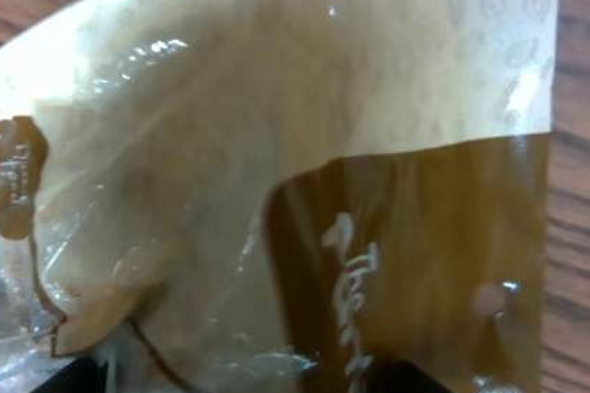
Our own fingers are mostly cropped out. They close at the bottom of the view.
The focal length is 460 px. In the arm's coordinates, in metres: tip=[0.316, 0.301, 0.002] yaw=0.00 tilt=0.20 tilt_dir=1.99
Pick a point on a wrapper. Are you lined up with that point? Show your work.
Wrapper: pixel (212, 195)
Going straight down, the gripper lands at: (249, 377)
Offset right in the picture: about -0.008 m
Offset up in the picture: about 0.038 m
Picture right, in the arm's axes = (cos(yaw), sin(yaw)) = (cos(0.00), sin(0.00)) = (1.000, 0.000)
Picture up, in the arm's axes = (-sin(yaw), cos(yaw)) = (0.000, 1.000)
Move = offset right * picture right + offset up * picture up = -0.008 * (1.000, 0.000) + 0.038 * (0.000, 1.000) = (-0.008, 0.038) m
New position = tip + move = (0.316, 0.301) + (-0.008, 0.038) = (0.308, 0.339) m
Distance to move = sqrt((-0.008)^2 + 0.038^2) = 0.039 m
Lined up (within 0.02 m)? 0.039 >= 0.02, so no
